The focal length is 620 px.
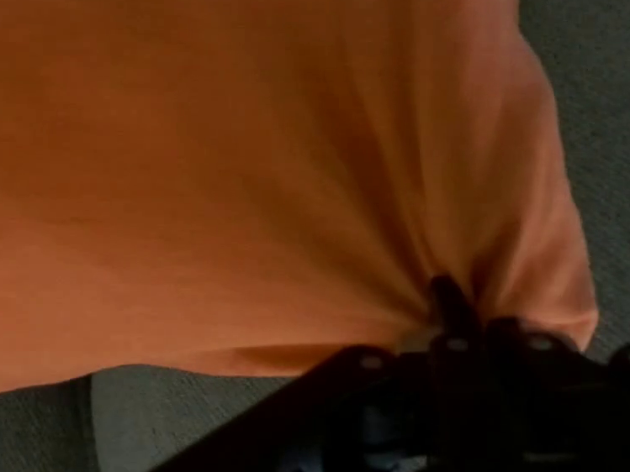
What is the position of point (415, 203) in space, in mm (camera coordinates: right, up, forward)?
(28, 9, 169)

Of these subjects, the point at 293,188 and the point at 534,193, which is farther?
the point at 293,188

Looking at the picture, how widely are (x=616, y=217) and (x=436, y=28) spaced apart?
10.8 cm

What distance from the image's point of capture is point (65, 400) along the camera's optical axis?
0.361 metres

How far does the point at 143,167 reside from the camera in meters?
0.192

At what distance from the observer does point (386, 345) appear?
0.167 m

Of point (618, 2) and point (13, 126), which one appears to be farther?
point (618, 2)

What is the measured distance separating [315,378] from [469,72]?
0.096m

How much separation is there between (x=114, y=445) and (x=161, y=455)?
0.151 ft

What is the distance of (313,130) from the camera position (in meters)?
0.183

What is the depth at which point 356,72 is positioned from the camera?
181 mm

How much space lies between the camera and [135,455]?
12.23 inches

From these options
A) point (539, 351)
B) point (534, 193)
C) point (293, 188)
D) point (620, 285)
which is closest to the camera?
point (539, 351)

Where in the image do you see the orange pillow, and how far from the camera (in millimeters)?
(151, 152), 192 millimeters

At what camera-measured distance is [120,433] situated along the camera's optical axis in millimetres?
325

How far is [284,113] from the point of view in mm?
186

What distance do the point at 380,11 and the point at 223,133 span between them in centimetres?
5.9

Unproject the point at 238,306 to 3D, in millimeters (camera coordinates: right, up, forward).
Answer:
(-22, -21, 182)
